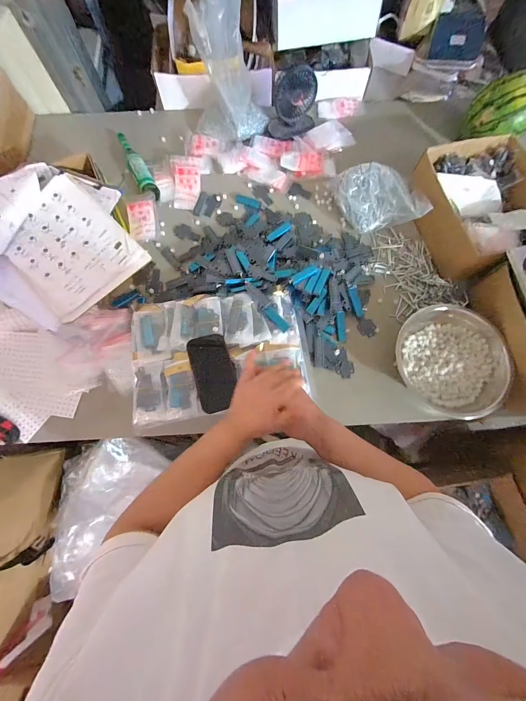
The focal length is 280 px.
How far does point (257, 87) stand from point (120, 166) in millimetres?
490

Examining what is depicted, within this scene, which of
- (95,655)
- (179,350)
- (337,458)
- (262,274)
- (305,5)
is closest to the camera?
(95,655)

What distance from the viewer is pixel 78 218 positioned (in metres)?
0.637

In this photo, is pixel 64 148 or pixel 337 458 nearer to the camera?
pixel 337 458

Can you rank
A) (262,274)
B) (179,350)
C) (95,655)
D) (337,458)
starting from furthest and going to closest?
(262,274) > (179,350) > (337,458) > (95,655)

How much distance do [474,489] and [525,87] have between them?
103.3cm

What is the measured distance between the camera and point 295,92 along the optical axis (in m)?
0.772

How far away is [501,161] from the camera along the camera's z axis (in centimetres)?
73.3

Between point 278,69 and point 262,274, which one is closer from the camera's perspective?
point 262,274

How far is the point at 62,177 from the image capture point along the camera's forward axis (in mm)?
666

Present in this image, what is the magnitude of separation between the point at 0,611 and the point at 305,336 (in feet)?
3.567

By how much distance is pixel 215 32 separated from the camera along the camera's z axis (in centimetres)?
63.5

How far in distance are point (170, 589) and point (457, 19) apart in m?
1.545

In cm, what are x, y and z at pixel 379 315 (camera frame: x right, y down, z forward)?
(29.2, -8.5, 69.3)

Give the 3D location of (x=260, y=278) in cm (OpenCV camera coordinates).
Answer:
(-0.5, -16.9, 66.1)

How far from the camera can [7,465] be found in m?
0.722

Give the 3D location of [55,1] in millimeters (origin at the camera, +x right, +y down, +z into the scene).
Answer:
(-485, -814, 679)

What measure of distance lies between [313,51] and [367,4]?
15.9 centimetres

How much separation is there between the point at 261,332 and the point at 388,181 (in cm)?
52.7

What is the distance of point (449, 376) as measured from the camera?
635mm

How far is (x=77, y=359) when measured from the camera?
68.4 centimetres

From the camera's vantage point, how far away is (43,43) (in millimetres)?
748

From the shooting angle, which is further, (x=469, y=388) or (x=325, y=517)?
(x=469, y=388)
